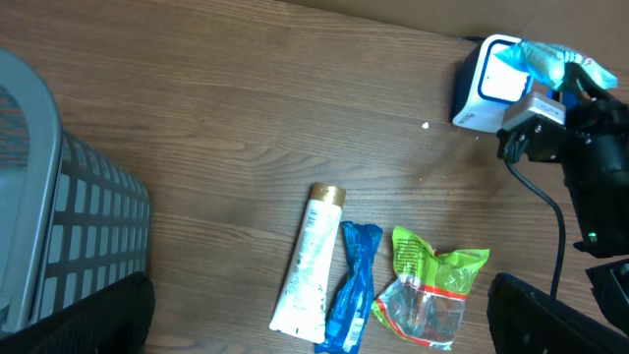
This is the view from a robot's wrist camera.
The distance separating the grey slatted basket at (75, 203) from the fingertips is twenty-four centimetres.
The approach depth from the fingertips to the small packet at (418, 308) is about twenty-three centimetres.
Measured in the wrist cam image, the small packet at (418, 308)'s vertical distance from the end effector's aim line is twenty-seven centimetres down.
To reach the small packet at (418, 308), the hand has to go right.
